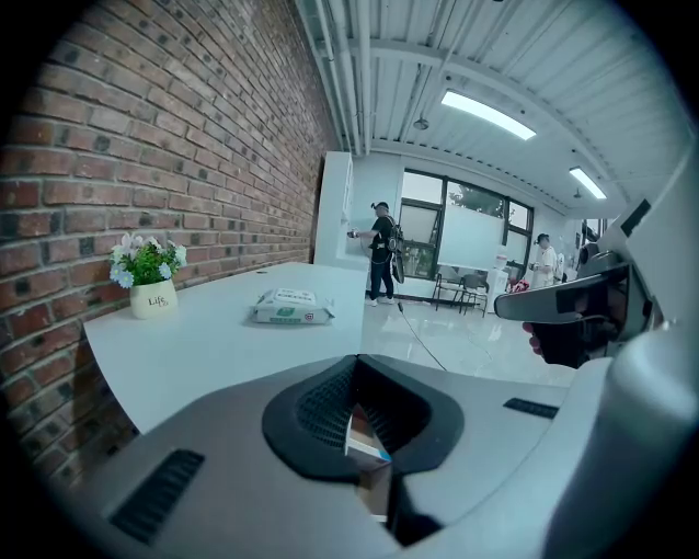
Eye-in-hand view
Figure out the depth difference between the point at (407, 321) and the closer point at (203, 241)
1.60 m

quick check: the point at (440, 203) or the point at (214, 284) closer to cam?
the point at (214, 284)

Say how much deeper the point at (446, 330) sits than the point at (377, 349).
0.46 m

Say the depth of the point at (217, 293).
0.45 m

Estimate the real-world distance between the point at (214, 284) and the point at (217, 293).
0.11 m

